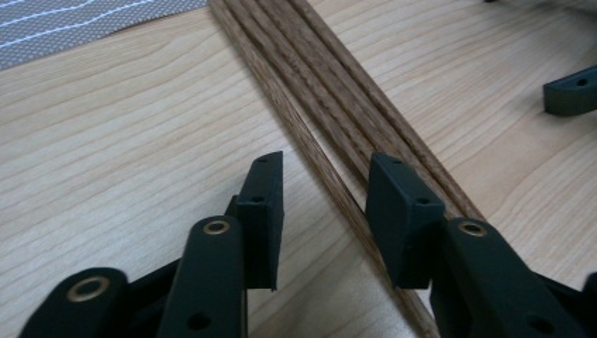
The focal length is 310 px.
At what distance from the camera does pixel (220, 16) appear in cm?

Roughly 14.7 centimeters from the viewpoint.

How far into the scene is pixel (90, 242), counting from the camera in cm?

Close to 9.9 centimeters.

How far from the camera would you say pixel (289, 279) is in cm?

Depth: 9.9 centimeters.

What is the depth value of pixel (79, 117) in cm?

The depth is 11.9 centimeters.

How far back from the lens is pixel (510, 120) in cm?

About 13.8 centimeters.

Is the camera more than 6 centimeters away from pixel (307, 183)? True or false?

True.

